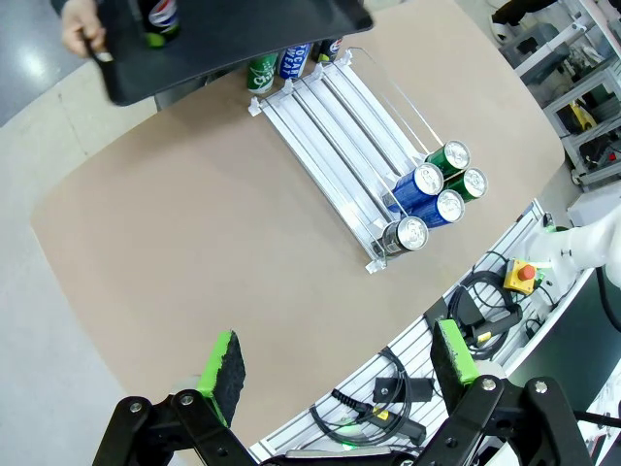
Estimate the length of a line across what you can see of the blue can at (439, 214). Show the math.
True size ≈ 4.1 cm
Endpoints: (432, 200), (445, 223)
Size in pixels = √((445 - 432)² + (223 - 200)²) = 26 px
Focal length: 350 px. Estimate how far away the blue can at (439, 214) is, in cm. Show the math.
Distance = focal length · true size / size in pixels = 350 · 4.1 / 26 = 55.2 cm
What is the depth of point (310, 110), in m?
0.64
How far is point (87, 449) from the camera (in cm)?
117.6
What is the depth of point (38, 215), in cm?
52.0
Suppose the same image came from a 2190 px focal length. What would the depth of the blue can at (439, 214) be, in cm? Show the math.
Distance = focal length · true size / size in pixels = 2190 · 4.1 / 26 = 345.3 cm
